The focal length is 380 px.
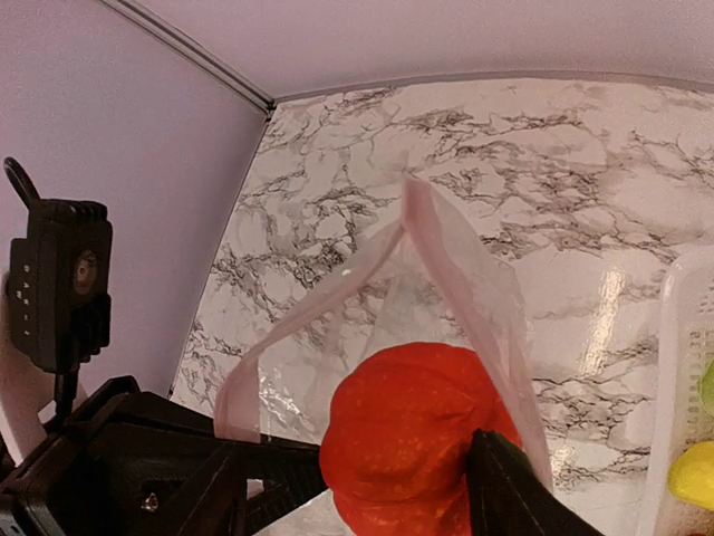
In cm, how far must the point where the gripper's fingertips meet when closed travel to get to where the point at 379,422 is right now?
1.3

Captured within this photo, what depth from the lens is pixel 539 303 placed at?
348 millimetres

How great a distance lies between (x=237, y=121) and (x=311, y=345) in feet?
1.742

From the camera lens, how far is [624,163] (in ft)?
1.065

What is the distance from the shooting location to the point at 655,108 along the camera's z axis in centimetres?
31.0

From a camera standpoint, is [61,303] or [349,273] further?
[349,273]

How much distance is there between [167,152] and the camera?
0.668 metres

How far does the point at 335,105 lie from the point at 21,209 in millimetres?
573

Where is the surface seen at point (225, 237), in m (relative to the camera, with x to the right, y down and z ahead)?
(-0.230, -0.052, 0.703)

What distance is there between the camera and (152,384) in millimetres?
704

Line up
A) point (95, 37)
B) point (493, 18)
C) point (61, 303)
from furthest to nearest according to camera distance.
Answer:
point (95, 37) → point (493, 18) → point (61, 303)

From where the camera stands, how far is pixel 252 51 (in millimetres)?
622

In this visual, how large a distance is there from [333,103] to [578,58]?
1.337ft

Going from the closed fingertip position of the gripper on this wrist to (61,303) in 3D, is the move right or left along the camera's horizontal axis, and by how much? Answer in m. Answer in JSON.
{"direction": "left", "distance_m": 0.087}

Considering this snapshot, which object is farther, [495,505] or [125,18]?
[125,18]

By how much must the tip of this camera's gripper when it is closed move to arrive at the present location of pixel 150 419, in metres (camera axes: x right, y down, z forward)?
(-0.072, 0.004, 0.025)

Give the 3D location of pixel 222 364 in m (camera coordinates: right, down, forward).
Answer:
(-0.208, 0.166, 0.603)

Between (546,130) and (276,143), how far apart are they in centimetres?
48.3

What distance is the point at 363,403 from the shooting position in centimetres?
10.1

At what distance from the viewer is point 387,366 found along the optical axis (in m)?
0.106

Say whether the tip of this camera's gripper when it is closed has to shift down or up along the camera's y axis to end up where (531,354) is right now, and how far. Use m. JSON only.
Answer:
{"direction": "down", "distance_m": 0.035}

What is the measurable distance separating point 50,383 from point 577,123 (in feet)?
1.633

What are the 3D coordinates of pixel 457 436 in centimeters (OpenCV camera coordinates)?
(2.9, 4.5, 9.2)

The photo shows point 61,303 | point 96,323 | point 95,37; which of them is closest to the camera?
point 61,303

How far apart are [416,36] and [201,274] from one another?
1.957 ft

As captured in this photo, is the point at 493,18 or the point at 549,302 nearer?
the point at 549,302

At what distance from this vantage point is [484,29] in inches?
15.78
